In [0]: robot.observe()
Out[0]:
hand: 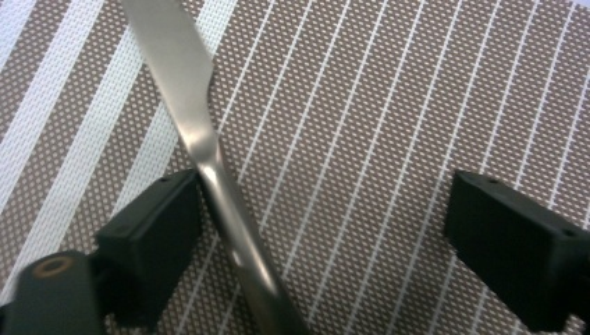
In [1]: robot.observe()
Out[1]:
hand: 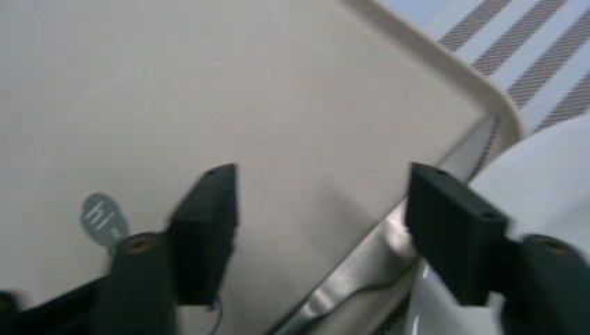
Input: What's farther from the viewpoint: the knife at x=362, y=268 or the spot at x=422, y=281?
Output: The knife at x=362, y=268
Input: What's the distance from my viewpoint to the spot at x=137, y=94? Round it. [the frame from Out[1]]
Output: 16cm
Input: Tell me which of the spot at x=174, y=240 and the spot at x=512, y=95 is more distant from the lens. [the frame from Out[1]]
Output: The spot at x=512, y=95
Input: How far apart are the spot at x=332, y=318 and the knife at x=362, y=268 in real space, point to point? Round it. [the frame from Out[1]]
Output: 2cm
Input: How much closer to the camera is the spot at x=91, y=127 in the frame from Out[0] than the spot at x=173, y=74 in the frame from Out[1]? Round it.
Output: 6cm
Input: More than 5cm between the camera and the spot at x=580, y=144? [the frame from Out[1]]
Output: Yes
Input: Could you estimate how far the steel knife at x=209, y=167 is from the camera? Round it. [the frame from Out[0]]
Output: 9cm
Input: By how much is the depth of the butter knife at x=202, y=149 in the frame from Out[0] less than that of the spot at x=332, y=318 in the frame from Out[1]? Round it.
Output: 2cm
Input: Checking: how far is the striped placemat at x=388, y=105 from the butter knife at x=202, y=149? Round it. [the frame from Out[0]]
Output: 6cm
